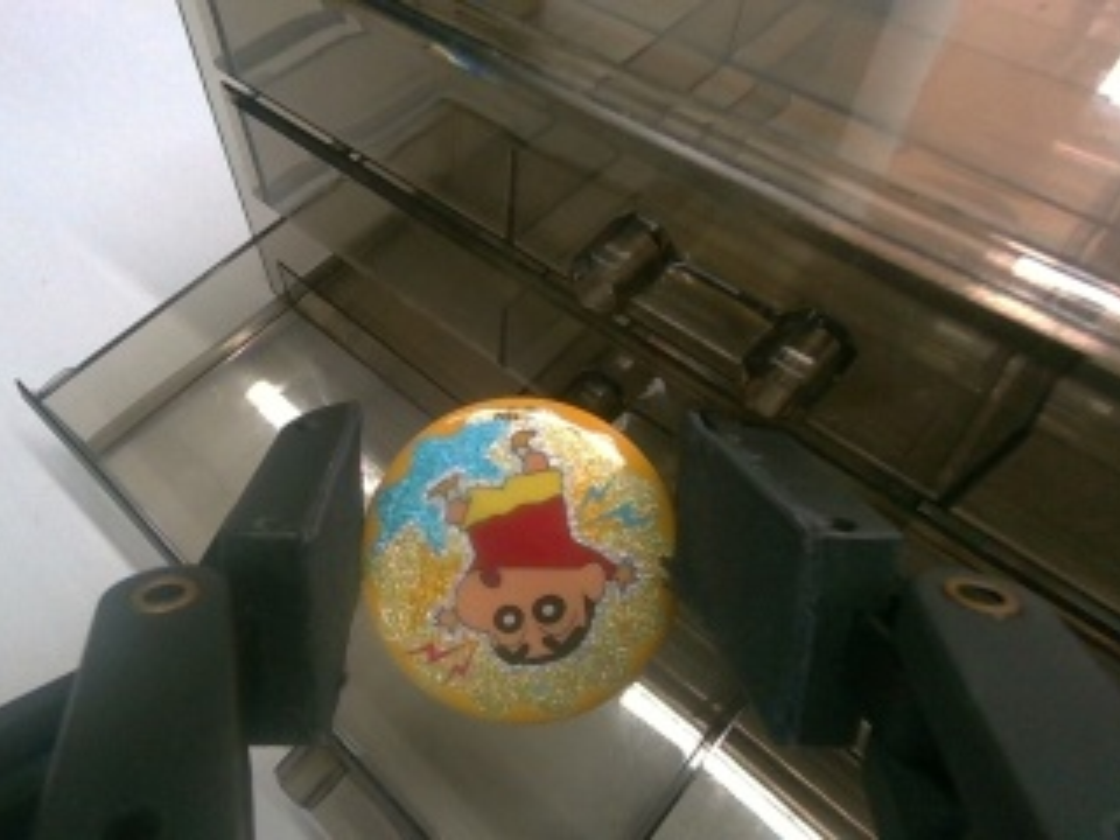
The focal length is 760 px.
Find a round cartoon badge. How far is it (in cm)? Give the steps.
Position in the image: (519, 533)
Edges: (519, 400), (519, 719)
Size in pixels = 719 - 400 = 319 px
Actual size ~ 3.6 cm
Distance = focal length * actual size / size in pixels = 760 * 3.6 / 319 = 8.6 cm
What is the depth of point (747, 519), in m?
0.076
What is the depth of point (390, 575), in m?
0.086
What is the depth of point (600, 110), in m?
0.092
